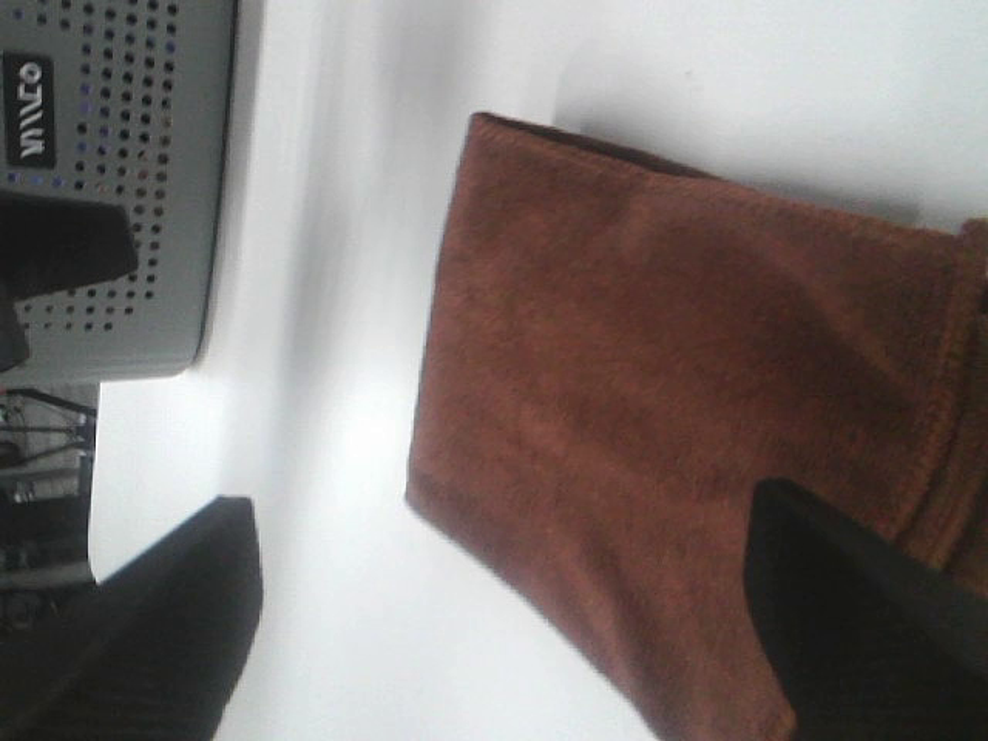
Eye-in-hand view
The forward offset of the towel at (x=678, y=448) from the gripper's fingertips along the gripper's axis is 41 mm.
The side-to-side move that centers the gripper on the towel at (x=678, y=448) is 39 mm right.
